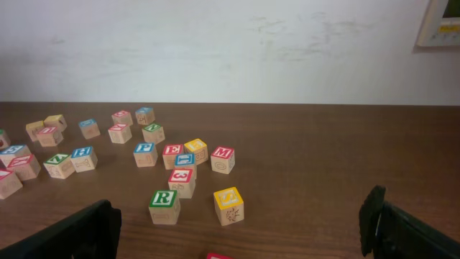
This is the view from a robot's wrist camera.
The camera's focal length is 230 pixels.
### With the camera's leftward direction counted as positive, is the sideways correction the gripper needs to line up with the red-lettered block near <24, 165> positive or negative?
positive

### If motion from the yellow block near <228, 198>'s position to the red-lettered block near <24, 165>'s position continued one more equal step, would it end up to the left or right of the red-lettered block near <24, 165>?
left

